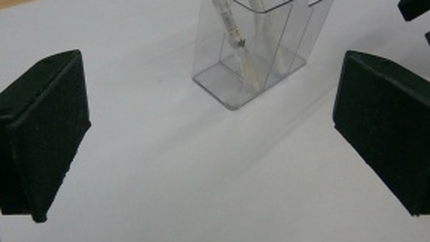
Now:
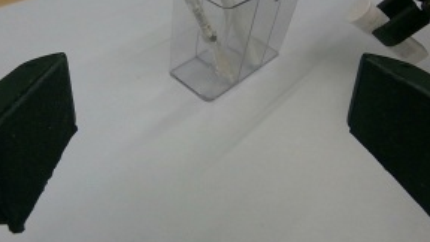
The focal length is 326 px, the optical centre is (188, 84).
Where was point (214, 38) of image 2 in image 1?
[242, 43]
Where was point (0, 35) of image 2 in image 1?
[21, 32]
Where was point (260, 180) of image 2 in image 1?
[287, 198]
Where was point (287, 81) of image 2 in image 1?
[315, 92]
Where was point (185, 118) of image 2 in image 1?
[208, 127]
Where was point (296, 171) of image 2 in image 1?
[326, 190]
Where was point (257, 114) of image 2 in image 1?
[284, 126]
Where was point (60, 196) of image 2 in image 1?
[75, 204]
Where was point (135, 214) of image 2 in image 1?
[153, 228]
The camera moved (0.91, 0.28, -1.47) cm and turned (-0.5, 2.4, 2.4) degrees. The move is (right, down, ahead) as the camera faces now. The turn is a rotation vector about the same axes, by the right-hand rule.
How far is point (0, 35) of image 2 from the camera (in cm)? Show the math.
Same point in image 1: (21, 32)
Lens distortion: small
With the camera's turn undone = (21, 32) rotated by (0.5, -2.4, -2.4) degrees = (1, 35)
Disparity in x = 1 - 0 = 1 px, too small to triangulate
Depth ≈ 36.4 cm
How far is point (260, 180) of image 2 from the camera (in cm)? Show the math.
Same point in image 1: (287, 198)
Lens distortion: small
With the camera's turn undone = (287, 198) rotated by (0.5, -2.4, -2.4) degrees = (277, 190)
Disparity in x = 277 - 260 = 17 px
Pixels from centre = 277 - 188 = 89 px
Depth = (focal length · move right - pixels from centre · move ahead) / disparity = (326 · 0.91 - 89 · (-1.47)) / 17 = (296.66 - (-130.83)) / 17 = 427.49 / 17 = 25.1 cm
